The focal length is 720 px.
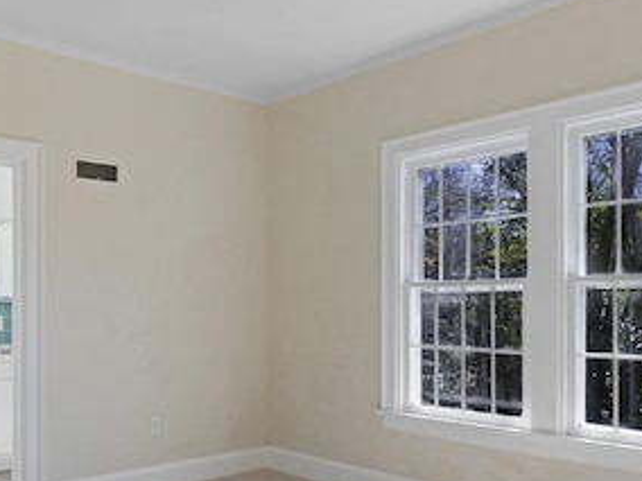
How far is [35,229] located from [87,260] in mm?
396

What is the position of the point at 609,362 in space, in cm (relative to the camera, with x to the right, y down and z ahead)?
(141, 62, 378)

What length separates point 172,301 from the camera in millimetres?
4849

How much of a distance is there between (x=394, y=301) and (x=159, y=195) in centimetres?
171

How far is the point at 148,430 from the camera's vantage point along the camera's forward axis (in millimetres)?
4610

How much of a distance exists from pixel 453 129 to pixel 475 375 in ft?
4.68

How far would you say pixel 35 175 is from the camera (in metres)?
4.15

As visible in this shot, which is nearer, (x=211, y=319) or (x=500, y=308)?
(x=500, y=308)

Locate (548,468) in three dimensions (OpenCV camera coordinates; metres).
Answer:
(1.16, 1.19, 3.85)

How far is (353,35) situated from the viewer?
14.4 ft

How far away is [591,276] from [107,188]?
2836 mm

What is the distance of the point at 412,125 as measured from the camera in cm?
461

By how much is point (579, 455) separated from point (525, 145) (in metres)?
1.64

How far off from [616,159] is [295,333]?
240 cm

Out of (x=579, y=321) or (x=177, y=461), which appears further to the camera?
(x=177, y=461)

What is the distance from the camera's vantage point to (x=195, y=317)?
498cm

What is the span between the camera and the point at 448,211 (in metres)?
4.52

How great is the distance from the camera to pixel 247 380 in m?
5.29

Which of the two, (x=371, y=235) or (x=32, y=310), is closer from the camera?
(x=32, y=310)

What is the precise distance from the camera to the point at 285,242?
5.38 m

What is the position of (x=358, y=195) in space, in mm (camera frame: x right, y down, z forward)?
(224, -283, 4880)
